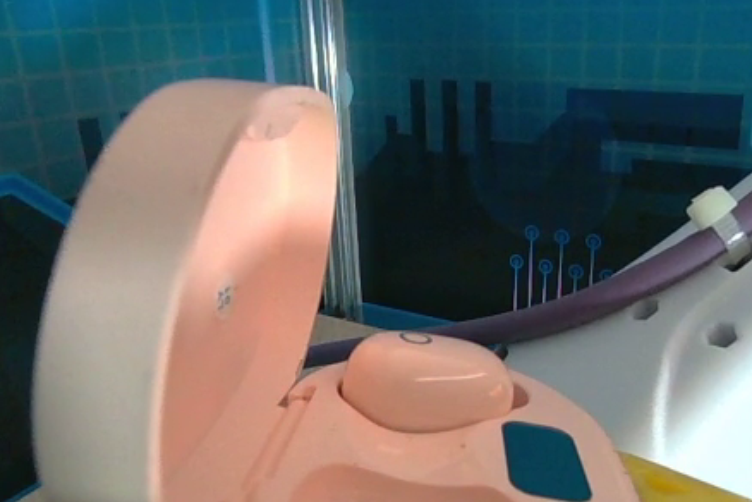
Between the seated earbud at (416, 384) and the matte lid at (179, 200), the distance is 0.037 m.
Physically, the seated earbud is about 0.020 m in length.
Between the matte lid and the seated earbud, the more distant from the lens is the seated earbud.
